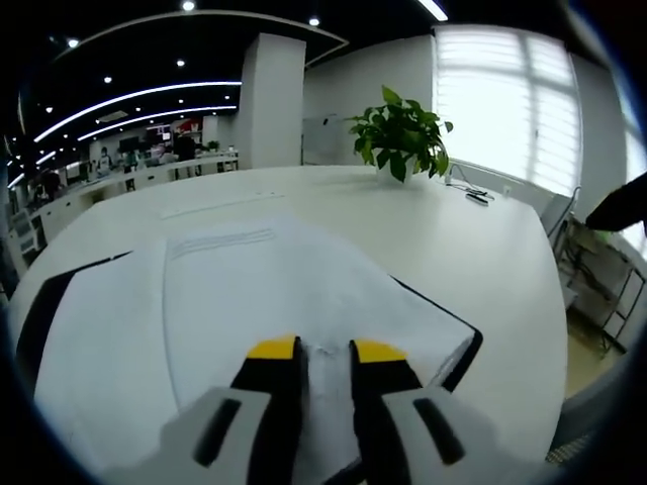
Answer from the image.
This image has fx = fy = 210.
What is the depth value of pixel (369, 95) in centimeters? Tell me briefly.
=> Looks like 242.0 centimeters.
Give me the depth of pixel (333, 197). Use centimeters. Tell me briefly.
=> Depth: 48.7 centimeters.
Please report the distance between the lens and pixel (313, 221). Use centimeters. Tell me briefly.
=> Its depth is about 33.1 centimeters.
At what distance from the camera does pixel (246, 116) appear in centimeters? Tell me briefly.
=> Approximately 234.9 centimeters.
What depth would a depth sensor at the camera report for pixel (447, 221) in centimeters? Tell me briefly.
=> 38.6 centimeters.
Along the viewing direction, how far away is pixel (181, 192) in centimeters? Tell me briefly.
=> 53.3 centimeters.
